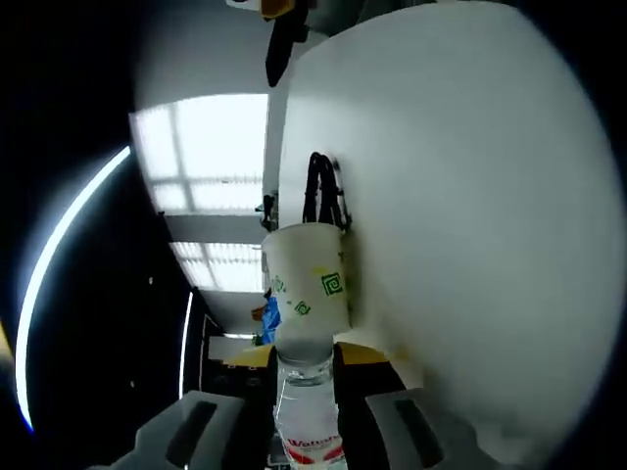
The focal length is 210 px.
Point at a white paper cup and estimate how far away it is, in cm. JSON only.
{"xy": [304, 252], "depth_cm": 15.6}
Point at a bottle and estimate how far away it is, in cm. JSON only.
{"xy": [314, 359], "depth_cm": 10.1}
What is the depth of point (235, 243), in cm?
335.2
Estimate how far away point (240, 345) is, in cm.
471.7
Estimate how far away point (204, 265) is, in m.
3.803
